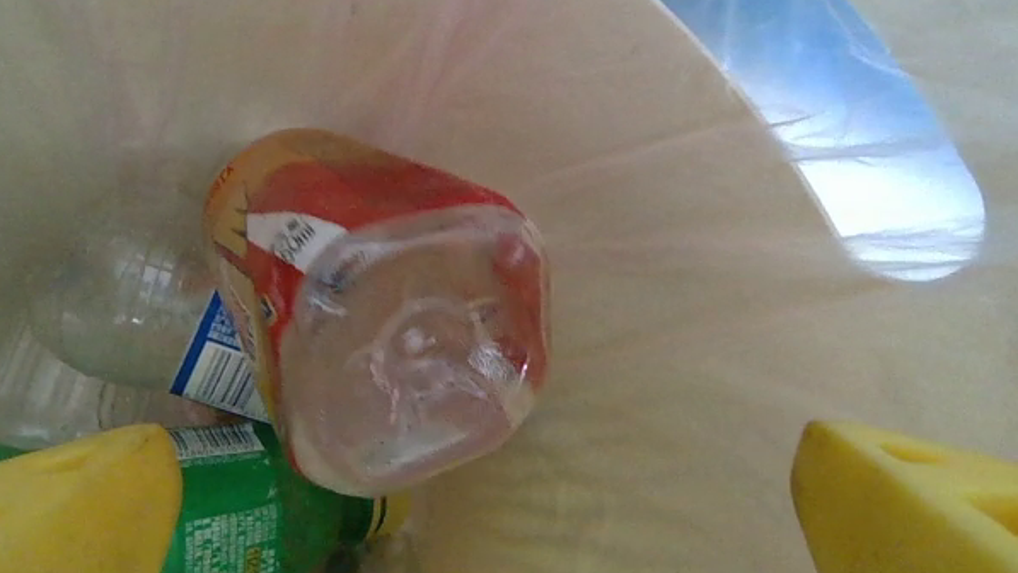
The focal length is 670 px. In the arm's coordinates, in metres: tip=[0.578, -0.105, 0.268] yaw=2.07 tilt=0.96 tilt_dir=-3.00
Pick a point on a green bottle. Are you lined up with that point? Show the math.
Green bottle: at (258, 526)
Where the gripper would land if it went straight down: (380, 474)
Gap right in the image: about -0.010 m
Gap up in the image: about -0.010 m
Image right, in the arm's axes = (cos(yaw), sin(yaw)) = (cos(2.07), sin(2.07)) = (-0.479, 0.878)
Image up, in the arm's axes = (-sin(yaw), cos(yaw)) = (-0.878, -0.479)
Move = gap right * image right + gap up * image up = -0.010 * (-0.479, 0.878) + (-0.010) * (-0.878, -0.479) = (0.014, -0.004) m
Goal = tip + move = (0.578, -0.105) + (0.014, -0.004) = (0.592, -0.109) m
Distance to move = sqrt(0.014^2 + (-0.004)^2) = 0.015 m
Lined up (within 0.02 m)? 0.015 < 0.02, so yes
